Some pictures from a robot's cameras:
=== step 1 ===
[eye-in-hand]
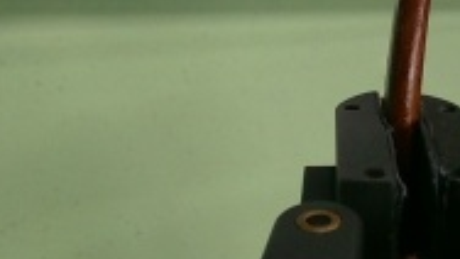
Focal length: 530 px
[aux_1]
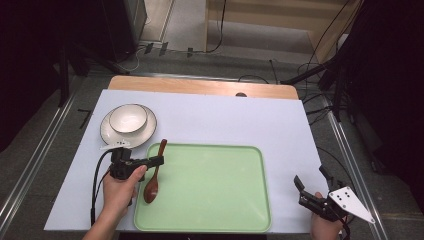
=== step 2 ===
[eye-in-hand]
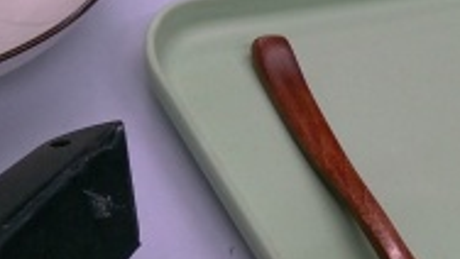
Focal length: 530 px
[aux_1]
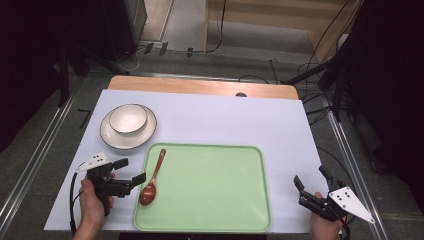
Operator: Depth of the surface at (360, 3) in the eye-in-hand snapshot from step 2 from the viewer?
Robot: 24.9 cm.
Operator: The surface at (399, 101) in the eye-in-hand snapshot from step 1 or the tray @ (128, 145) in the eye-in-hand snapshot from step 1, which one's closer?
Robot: The surface at (399, 101) in the eye-in-hand snapshot from step 1.
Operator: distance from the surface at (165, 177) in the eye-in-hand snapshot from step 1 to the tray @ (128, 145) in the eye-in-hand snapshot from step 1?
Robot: 1.3 cm.
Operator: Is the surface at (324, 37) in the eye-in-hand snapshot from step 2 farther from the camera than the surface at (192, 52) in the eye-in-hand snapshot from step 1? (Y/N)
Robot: Y.
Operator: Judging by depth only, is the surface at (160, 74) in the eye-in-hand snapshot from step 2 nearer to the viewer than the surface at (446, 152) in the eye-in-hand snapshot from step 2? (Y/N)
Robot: Y.
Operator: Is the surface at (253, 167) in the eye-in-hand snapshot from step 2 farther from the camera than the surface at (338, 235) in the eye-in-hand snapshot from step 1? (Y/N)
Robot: Y.
